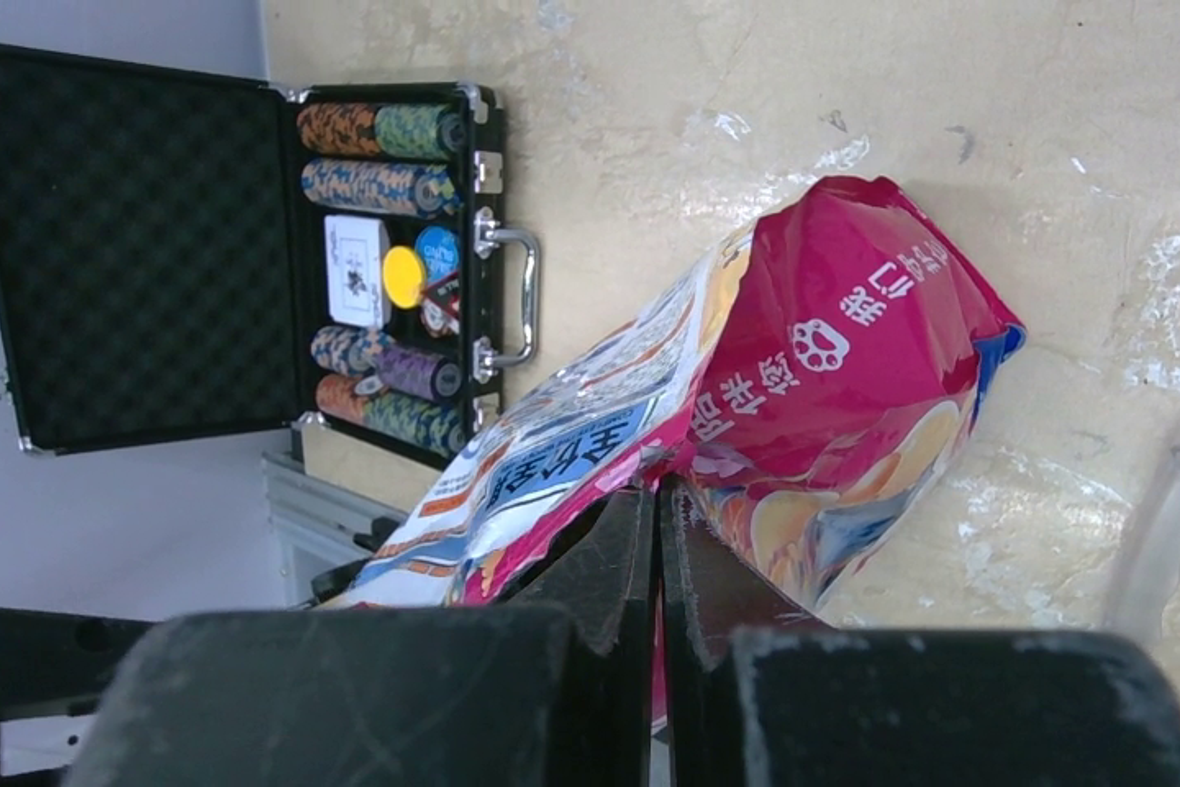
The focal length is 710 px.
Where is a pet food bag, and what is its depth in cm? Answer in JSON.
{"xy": [802, 471], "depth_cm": 18.6}
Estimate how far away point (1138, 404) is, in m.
0.351
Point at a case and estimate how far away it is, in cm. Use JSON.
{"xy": [151, 222], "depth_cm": 56.2}
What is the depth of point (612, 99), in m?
0.474
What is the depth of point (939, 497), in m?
0.412
